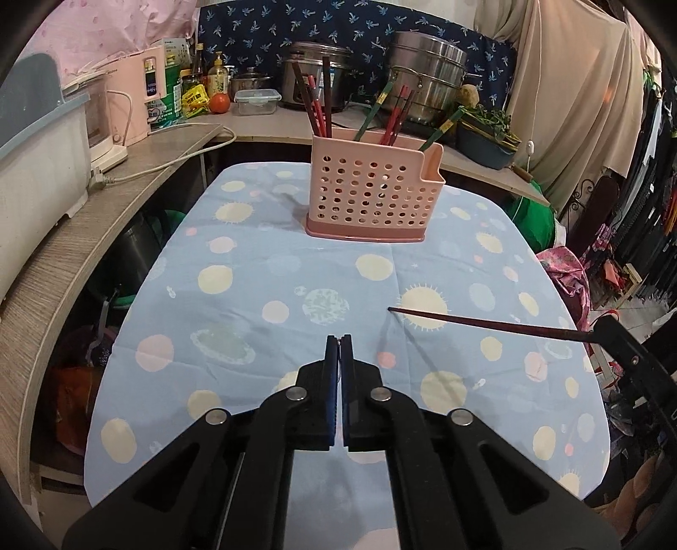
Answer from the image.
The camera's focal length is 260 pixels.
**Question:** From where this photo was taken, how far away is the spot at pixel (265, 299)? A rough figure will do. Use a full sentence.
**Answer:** The distance from the camera to the spot at pixel (265, 299) is 11 inches.

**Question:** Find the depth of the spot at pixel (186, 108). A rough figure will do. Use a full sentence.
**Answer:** The scene depth at the spot at pixel (186, 108) is 26 inches.

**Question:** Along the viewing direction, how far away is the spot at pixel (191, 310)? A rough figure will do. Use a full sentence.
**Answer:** In camera coordinates, the spot at pixel (191, 310) has a depth of 10 inches.

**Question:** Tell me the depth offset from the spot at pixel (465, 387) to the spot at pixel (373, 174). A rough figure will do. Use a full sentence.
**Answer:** Relative to the camera, the spot at pixel (373, 174) is deeper than the spot at pixel (465, 387) by 3 inches.

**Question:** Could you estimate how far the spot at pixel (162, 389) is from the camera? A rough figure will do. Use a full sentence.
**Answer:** The estimated depth of the spot at pixel (162, 389) from the camera is 7 inches.

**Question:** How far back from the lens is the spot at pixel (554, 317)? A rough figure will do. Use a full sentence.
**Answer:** The spot at pixel (554, 317) lies at roughly 13 inches from the camera.

